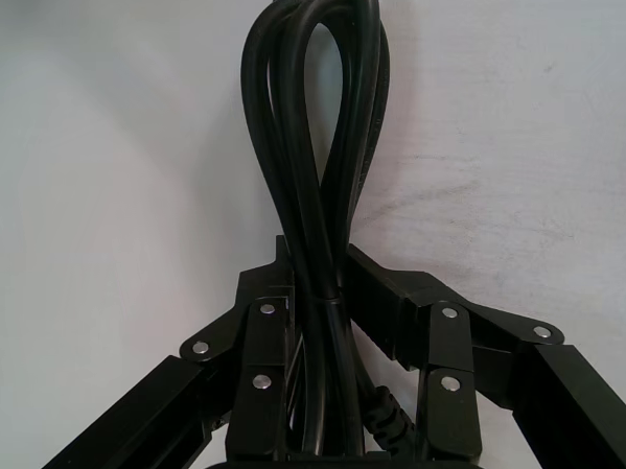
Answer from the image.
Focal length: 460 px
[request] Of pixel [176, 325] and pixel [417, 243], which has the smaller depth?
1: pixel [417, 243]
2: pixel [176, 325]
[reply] 1
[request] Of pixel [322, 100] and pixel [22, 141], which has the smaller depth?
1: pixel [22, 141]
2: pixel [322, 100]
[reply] 2
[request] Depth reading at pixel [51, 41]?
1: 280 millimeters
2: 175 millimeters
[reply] 2
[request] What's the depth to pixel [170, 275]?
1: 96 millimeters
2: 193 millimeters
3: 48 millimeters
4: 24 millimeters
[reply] 2
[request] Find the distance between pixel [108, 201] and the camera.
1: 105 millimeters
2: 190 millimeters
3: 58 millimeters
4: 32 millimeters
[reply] 2
